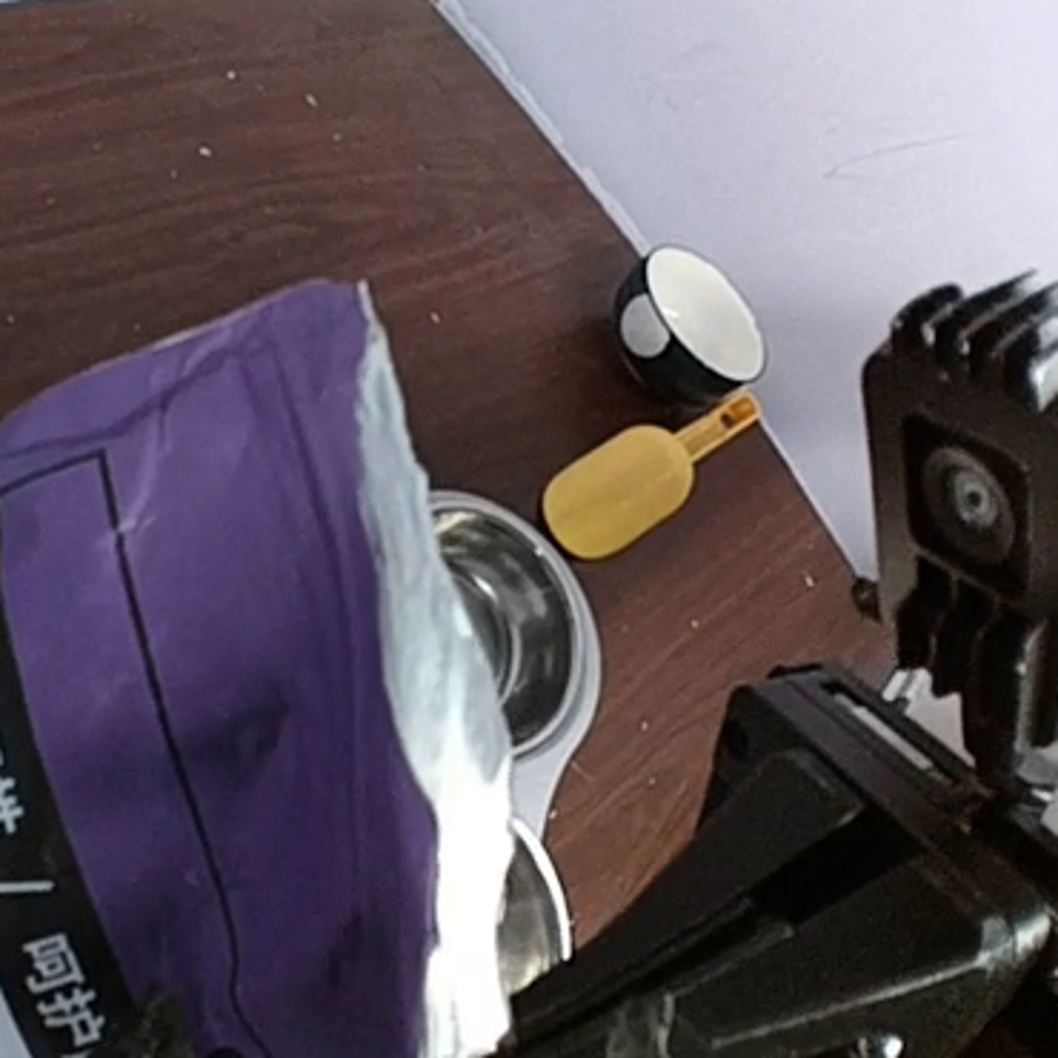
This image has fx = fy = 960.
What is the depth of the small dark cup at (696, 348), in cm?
64.2
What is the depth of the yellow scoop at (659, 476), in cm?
59.1
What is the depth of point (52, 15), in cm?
52.3
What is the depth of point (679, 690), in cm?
54.4
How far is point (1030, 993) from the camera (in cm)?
11.3
